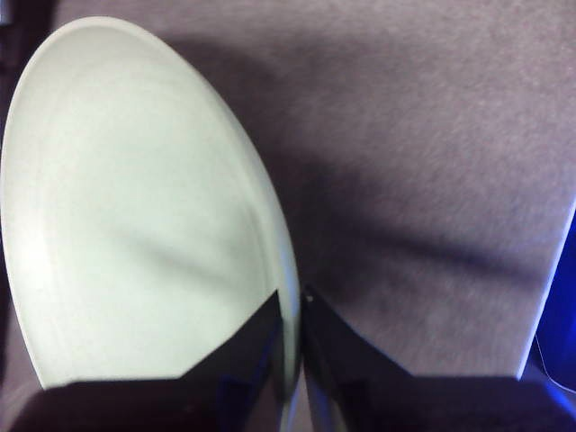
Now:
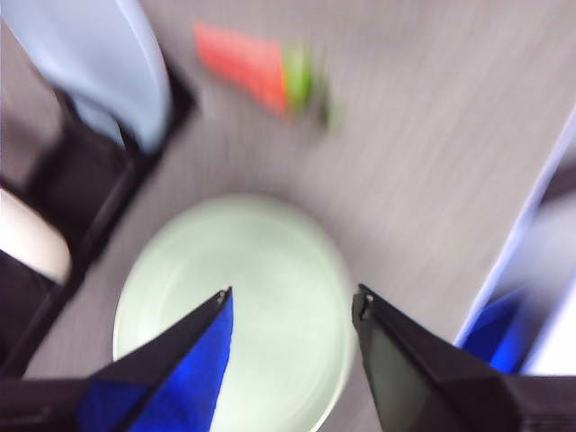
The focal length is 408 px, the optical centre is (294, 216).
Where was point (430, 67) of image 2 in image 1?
out of view
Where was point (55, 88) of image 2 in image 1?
out of view
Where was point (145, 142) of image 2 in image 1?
out of view
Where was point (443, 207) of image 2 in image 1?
out of view
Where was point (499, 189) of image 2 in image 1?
out of view
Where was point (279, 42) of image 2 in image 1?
out of view
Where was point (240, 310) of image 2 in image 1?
[200, 224]
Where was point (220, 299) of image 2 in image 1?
on the gripper
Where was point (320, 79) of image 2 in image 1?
out of view
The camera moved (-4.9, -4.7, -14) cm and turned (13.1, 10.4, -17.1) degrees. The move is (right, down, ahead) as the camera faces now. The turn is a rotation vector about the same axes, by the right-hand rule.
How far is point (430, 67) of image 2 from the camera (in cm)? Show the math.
Same point in image 1: out of view, so can't triangulate
Depth by eye ≈ 35.6 cm
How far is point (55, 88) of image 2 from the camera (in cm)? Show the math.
Same point in image 1: out of view, so can't triangulate
Depth by eye ≈ 38.6 cm
